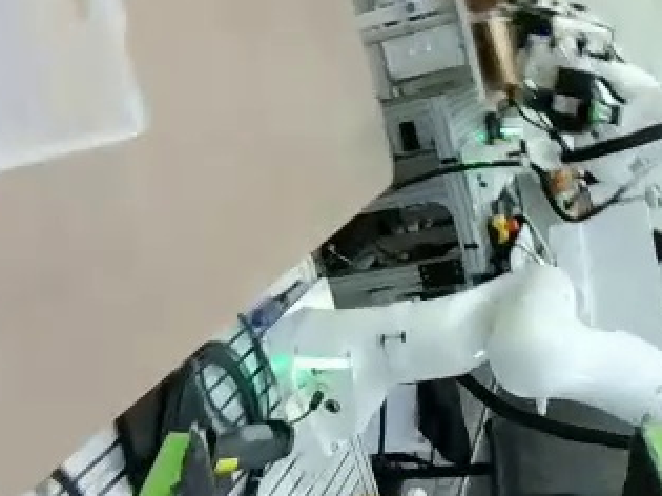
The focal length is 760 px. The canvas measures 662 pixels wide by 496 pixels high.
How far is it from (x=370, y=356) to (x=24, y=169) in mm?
631

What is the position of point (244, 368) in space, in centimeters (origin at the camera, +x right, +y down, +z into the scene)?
(-10.8, 15.0, 93.6)

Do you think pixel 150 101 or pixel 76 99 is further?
pixel 150 101

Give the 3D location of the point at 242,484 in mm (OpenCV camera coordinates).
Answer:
(-109, 284, 886)

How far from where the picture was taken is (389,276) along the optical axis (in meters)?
2.604

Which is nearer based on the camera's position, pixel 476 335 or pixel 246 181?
pixel 246 181

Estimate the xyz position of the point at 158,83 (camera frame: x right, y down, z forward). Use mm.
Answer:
(-144, -135, 611)

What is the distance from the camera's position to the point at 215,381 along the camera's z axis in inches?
34.62

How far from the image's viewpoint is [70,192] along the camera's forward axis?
1.640ft

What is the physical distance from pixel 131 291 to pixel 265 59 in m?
0.357

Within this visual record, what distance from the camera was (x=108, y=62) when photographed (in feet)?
1.469

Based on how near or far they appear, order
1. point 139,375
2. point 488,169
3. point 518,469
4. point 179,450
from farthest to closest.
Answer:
point 518,469
point 488,169
point 139,375
point 179,450

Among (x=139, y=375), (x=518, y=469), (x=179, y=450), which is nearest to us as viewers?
(x=179, y=450)

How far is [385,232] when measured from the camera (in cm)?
267.8

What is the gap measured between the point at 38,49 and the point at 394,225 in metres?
2.231

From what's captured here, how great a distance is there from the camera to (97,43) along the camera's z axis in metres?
0.447

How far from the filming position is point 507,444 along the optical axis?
3492mm

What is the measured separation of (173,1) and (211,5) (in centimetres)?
6.8

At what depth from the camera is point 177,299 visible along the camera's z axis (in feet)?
1.951

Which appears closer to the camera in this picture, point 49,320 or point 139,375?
point 49,320

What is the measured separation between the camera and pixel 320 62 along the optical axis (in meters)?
0.942

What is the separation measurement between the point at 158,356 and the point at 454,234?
2051mm

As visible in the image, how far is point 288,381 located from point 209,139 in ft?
1.441
